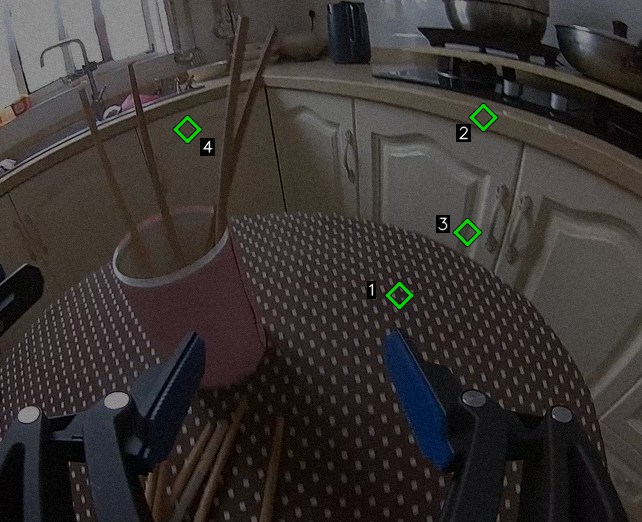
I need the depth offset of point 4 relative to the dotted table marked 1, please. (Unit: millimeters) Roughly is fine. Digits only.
573
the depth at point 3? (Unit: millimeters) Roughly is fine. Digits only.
621
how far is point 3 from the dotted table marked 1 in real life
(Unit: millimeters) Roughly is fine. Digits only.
415
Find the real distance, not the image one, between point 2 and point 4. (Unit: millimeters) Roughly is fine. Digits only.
797
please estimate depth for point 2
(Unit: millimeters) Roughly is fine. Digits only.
459
